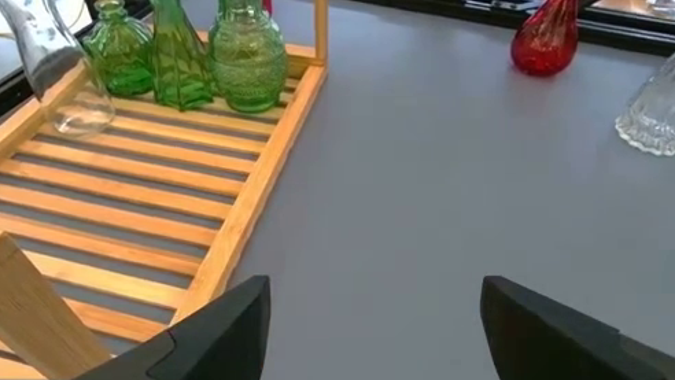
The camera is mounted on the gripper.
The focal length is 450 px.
Operator: left or right of the jaws: the slats at 172,126
Robot: left
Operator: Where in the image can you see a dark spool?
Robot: no dark spool in view
